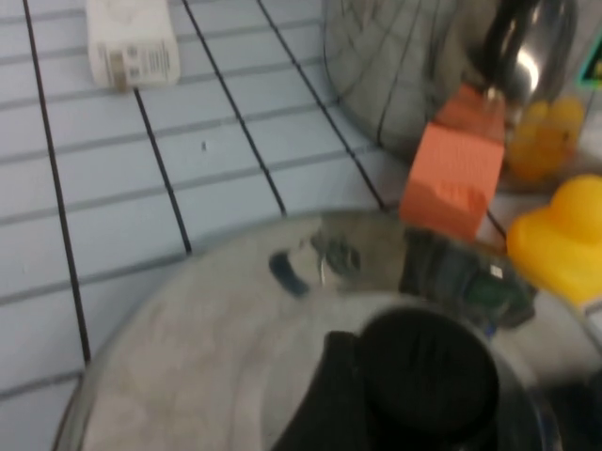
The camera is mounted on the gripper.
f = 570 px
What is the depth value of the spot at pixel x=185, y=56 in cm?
34.4 cm
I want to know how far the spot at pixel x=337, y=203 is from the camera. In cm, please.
27.6 cm
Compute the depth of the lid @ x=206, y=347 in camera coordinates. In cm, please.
20.8 cm
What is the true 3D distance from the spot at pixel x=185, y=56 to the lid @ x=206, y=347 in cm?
20.4 cm
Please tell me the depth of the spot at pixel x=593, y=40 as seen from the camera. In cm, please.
22.4 cm
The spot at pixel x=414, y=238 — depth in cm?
23.5 cm
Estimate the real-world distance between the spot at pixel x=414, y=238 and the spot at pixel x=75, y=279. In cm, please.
14.0 cm
